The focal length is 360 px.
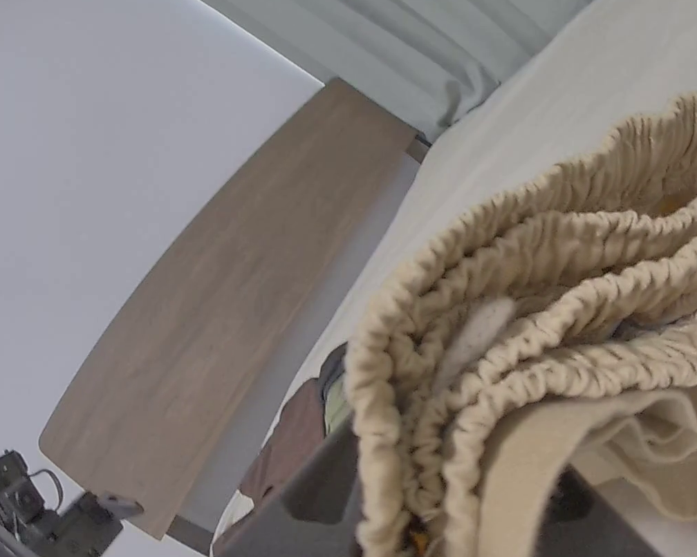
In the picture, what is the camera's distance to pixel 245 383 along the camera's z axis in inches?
37.49

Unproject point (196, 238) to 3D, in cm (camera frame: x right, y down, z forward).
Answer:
(-43.0, -10.1, 100.5)

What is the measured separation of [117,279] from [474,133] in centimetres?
105.6

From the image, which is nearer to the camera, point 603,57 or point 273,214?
point 603,57

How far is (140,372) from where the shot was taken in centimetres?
90.0

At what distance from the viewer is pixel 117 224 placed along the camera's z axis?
1.004 metres

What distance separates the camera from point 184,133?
110.4 cm

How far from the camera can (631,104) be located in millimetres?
266

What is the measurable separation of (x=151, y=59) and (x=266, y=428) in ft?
4.151

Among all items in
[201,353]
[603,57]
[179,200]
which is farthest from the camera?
[179,200]

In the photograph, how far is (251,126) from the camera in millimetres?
1172

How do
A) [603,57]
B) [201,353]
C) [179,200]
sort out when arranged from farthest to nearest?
[179,200] > [201,353] > [603,57]

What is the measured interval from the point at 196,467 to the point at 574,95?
113.1 centimetres

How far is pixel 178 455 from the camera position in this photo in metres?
0.872

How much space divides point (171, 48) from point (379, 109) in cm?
83.6

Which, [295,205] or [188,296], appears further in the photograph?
[295,205]

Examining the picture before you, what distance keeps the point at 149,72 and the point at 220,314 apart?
89.4cm

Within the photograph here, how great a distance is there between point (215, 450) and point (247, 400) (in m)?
0.153

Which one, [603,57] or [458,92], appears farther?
[458,92]

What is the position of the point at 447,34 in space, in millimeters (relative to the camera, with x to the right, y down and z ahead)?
(263, -706, 859)

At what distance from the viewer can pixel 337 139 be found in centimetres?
117.1

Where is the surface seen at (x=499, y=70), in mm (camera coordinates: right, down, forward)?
(431, -610, 874)

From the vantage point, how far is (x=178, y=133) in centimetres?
110.1
